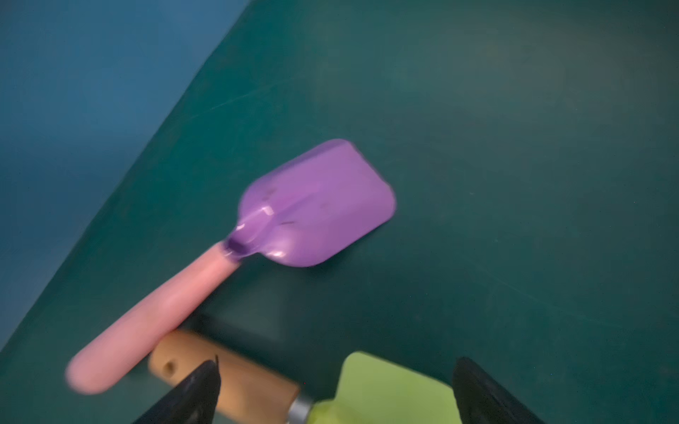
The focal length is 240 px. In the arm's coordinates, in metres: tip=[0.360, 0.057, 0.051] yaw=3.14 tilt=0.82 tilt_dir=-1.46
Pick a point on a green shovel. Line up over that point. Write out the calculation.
Green shovel: at (386, 386)
Going straight down, the gripper lands at: (340, 360)
Gap right in the image ≈ 0.023 m
Gap up in the image ≈ -0.010 m
Image right, in the arm's axes = (cos(yaw), sin(yaw)) = (cos(3.14), sin(3.14)) = (-1.000, 0.002)
Image up, in the arm's axes = (-sin(yaw), cos(yaw)) = (-0.002, -1.000)
Move = gap right × image right + gap up × image up = 0.023 × (-1.000, 0.002) + (-0.010) × (-0.002, -1.000) = (-0.023, 0.010) m
New position = tip + move = (0.360, 0.057) + (-0.023, 0.010) = (0.337, 0.067) m
Distance to move = √((-0.023)² + 0.010²) = 0.025 m
Already lined up (within 0.02 m)? 0.025 ≥ 0.02, so no
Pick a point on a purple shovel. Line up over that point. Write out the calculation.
Purple shovel: at (315, 205)
Going straight down, the gripper lands at: (340, 360)
Gap right in the image ≈ -0.012 m
Gap up in the image ≈ 0.079 m
Image right, in the arm's axes = (cos(yaw), sin(yaw)) = (cos(3.14), sin(3.14)) = (-1.000, 0.002)
Image up, in the arm's axes = (-sin(yaw), cos(yaw)) = (-0.002, -1.000)
Move = gap right × image right + gap up × image up = -0.012 × (-1.000, 0.002) + 0.079 × (-0.002, -1.000) = (0.012, -0.079) m
New position = tip + move = (0.360, 0.057) + (0.012, -0.079) = (0.372, -0.022) m
Distance to move = √(0.012² + (-0.079)²) = 0.080 m
Already lined up (within 0.02 m)? 0.080 ≥ 0.02, so no
